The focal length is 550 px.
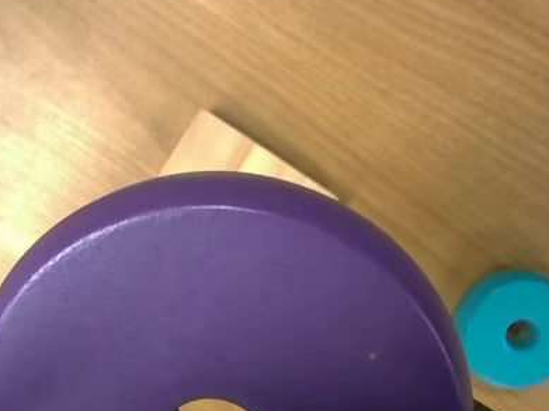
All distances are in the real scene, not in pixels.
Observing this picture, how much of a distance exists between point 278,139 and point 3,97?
14.8 centimetres

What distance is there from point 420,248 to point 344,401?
23.5cm

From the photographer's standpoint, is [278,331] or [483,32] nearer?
[278,331]

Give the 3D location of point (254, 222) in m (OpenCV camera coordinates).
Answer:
(-0.003, 0.002, 0.072)

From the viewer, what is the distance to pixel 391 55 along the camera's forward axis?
11.43 inches

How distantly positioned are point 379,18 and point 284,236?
0.24 m

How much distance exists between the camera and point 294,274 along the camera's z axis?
0.07 m

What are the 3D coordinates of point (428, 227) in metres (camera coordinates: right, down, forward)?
(0.082, 0.012, 0.301)

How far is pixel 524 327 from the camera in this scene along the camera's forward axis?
29.7 centimetres

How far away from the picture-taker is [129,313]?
0.07m

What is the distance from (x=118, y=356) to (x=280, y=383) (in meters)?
0.02

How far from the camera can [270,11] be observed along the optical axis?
0.931ft

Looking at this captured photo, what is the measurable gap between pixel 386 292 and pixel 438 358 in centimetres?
1.2

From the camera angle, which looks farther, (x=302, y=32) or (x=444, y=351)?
(x=302, y=32)

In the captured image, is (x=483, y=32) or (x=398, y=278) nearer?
(x=398, y=278)

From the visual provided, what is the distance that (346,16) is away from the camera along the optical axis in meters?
0.29

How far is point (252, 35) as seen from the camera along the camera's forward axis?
0.28 meters

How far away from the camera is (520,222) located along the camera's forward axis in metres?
0.30

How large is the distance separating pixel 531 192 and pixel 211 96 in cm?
17.7

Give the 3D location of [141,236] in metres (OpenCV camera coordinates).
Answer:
(-0.018, 0.004, 0.072)

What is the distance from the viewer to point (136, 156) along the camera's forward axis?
0.29 meters
